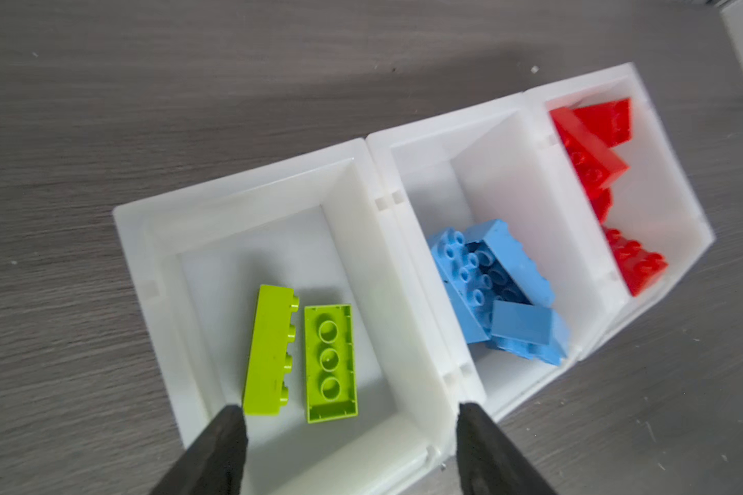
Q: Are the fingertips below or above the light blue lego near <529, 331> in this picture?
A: Below
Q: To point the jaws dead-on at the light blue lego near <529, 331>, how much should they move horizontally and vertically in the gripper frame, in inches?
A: Right: 4.0 inches, down: 1.8 inches
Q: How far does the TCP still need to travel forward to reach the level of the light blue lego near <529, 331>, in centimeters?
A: 8.4 centimeters
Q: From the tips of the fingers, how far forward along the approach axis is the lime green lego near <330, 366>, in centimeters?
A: 10.0 centimeters
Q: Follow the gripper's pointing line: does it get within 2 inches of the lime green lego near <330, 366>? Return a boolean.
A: False
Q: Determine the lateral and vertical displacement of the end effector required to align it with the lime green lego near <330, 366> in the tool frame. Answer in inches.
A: Left: 0.4 inches, down: 3.3 inches
